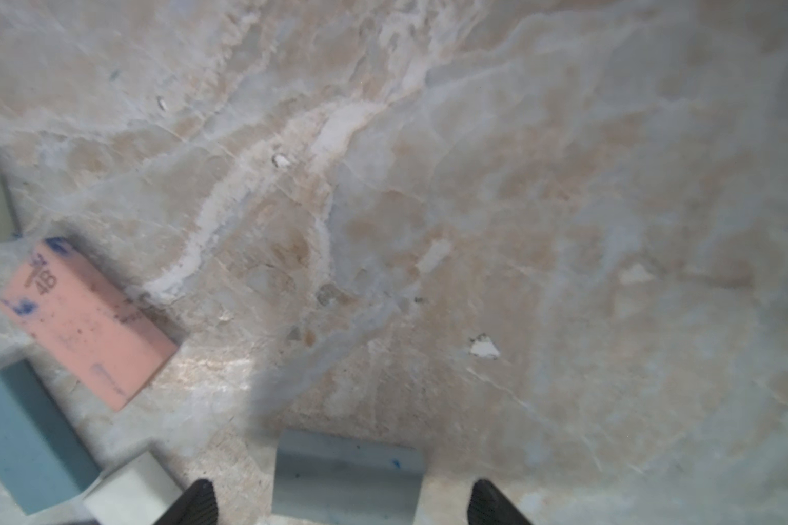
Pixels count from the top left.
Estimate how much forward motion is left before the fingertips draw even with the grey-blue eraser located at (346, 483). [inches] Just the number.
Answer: 0.3
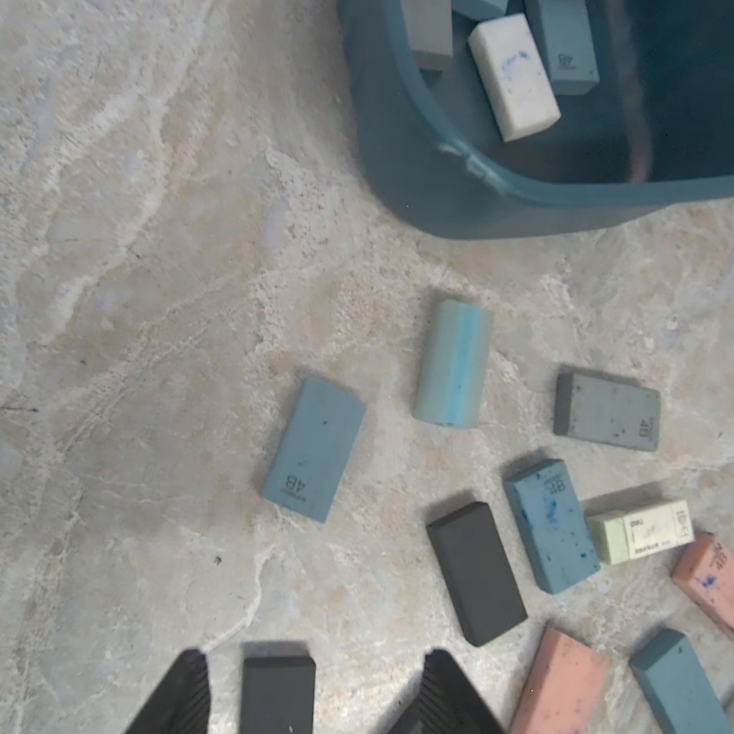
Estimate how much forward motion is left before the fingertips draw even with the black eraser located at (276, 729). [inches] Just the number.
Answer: 1.6
